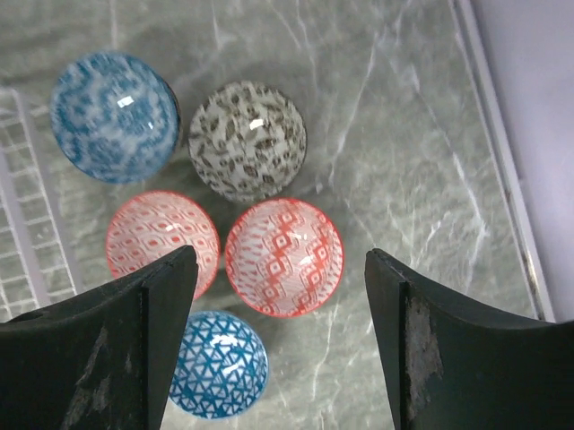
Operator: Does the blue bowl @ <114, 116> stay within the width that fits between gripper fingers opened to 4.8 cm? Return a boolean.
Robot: false
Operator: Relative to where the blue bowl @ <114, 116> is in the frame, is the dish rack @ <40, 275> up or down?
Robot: down
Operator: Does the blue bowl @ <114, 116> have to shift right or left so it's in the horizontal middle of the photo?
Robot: right
